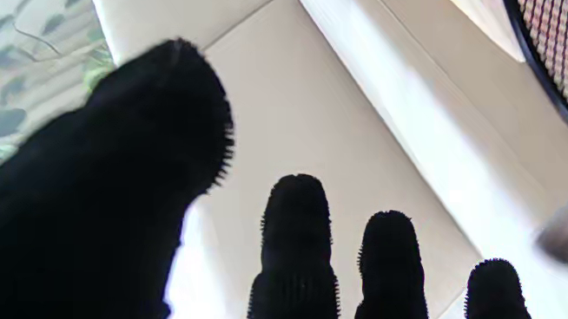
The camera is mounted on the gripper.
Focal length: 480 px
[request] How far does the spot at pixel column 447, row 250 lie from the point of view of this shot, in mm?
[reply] 385 mm
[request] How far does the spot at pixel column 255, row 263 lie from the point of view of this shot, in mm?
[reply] 433 mm
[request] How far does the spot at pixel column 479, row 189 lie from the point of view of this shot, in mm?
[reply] 393 mm
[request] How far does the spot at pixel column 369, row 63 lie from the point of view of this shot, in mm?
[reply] 490 mm
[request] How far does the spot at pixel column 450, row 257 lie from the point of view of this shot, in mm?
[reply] 381 mm
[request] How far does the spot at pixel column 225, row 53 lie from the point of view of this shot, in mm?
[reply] 567 mm
